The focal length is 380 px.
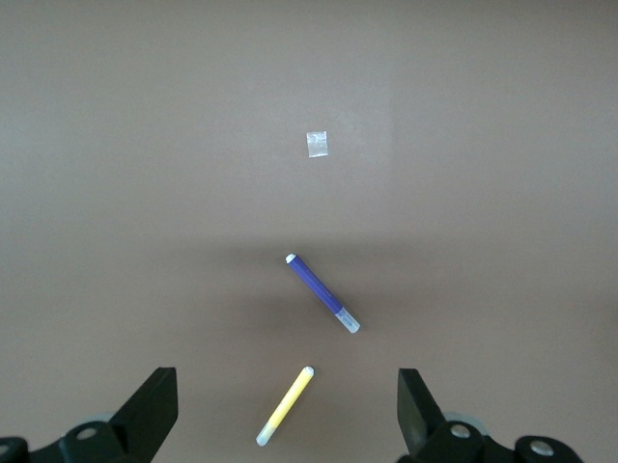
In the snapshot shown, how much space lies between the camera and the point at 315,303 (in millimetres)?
493

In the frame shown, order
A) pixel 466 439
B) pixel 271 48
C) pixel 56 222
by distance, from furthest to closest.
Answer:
pixel 56 222 > pixel 271 48 > pixel 466 439

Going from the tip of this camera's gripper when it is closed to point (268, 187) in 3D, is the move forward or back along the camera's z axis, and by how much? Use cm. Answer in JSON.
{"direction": "forward", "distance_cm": 30.8}

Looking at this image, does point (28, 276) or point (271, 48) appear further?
point (28, 276)

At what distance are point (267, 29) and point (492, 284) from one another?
1.389ft

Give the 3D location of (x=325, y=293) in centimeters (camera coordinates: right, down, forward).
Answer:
(1.8, 7.4, 48.0)

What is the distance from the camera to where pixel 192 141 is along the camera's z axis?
18.34 inches

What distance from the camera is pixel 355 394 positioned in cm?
51.1

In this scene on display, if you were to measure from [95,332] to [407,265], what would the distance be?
43.1cm

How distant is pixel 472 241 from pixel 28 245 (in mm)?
581

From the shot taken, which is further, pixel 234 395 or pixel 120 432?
pixel 234 395

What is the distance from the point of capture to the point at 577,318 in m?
0.485

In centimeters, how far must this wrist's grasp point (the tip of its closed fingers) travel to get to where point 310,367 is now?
35.7

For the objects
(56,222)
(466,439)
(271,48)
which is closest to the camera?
(466,439)

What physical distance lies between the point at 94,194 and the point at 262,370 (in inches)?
12.63

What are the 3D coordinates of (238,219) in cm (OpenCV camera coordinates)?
(-9.5, -2.1, 47.9)

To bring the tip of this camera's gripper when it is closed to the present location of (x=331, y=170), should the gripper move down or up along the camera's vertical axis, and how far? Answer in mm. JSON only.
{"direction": "up", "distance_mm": 144}

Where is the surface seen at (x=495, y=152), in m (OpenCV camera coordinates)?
(0.226, -0.102, 0.458)

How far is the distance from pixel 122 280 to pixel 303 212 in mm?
259

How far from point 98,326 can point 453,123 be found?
53.4cm

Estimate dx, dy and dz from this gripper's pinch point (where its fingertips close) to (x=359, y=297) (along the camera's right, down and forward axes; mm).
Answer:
(73, 19, 326)

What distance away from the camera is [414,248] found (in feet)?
1.569

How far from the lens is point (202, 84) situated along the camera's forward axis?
45.5 cm

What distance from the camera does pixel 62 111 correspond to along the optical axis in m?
0.464

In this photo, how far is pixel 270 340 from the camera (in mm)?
503

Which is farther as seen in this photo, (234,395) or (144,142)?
(234,395)

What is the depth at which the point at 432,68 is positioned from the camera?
445 millimetres
